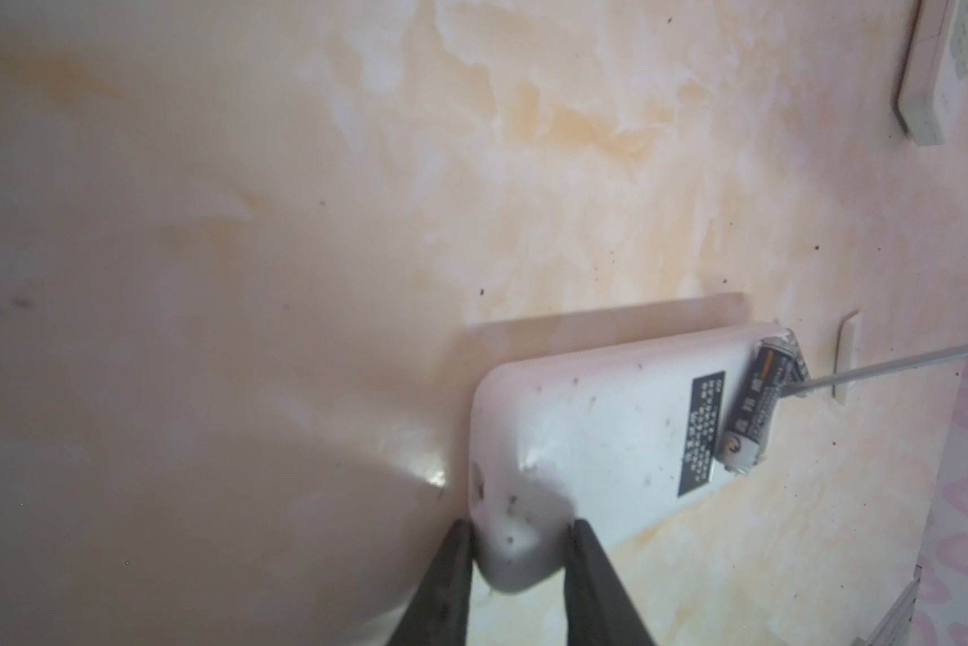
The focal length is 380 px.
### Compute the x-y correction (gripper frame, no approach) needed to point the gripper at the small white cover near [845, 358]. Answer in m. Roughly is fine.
right 0.20 metres and down 0.03 metres

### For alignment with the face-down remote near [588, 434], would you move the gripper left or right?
right

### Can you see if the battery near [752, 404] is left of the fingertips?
no

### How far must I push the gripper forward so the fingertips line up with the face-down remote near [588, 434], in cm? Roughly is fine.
1 centimetre

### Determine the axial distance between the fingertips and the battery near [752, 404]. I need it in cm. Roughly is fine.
4 centimetres

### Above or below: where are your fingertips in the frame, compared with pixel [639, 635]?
above

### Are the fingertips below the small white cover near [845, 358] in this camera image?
yes

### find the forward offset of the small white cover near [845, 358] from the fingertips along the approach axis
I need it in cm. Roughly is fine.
13 centimetres

